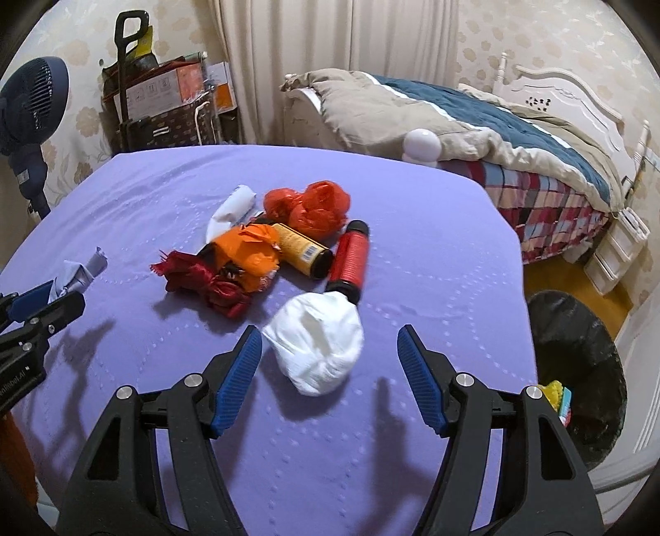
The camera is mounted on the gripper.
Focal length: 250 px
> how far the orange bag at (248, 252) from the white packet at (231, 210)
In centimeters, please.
around 6.8 centimeters
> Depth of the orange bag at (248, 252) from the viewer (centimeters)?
around 15.0 centimeters
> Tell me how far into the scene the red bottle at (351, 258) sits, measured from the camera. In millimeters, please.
around 163 millimeters
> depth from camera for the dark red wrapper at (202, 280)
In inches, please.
around 5.8 inches
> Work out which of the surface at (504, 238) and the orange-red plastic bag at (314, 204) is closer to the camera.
the orange-red plastic bag at (314, 204)
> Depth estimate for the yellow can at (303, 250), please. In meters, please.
around 0.167 meters
